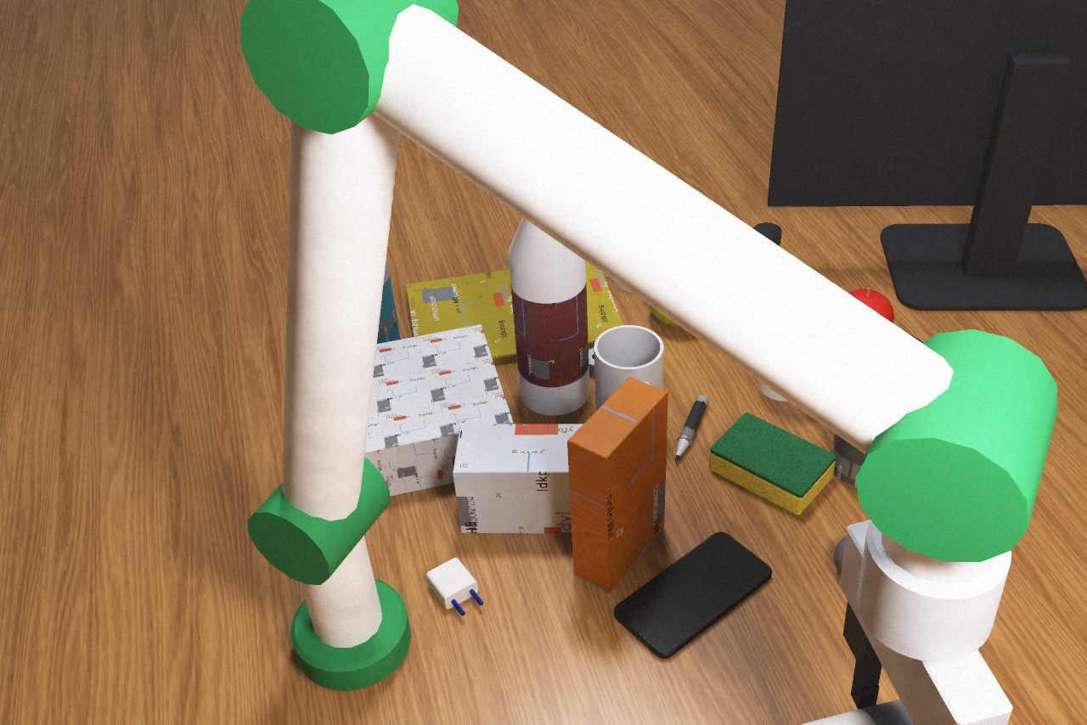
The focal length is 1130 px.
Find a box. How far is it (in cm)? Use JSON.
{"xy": [617, 482], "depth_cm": 94.4}
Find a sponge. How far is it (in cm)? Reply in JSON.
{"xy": [772, 463], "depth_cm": 109.2}
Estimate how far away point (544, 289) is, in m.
1.09
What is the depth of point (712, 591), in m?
1.01
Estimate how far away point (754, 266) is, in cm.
52.4
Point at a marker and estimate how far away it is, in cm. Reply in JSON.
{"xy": [691, 424], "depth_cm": 116.2}
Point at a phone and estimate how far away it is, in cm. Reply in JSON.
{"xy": [692, 594], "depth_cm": 100.4}
